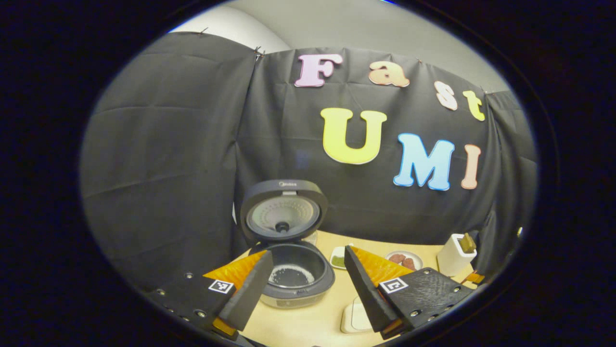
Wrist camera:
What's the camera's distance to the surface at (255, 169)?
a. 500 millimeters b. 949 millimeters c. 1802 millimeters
b. 949 millimeters

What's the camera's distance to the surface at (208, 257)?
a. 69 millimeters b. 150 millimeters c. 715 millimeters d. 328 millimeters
c. 715 millimeters

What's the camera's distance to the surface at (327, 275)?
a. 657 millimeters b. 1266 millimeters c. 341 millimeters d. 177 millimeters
c. 341 millimeters

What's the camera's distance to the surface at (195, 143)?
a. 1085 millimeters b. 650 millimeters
b. 650 millimeters

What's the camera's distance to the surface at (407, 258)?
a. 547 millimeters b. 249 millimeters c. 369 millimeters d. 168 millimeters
a. 547 millimeters

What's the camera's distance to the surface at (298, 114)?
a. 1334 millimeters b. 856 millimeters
b. 856 millimeters

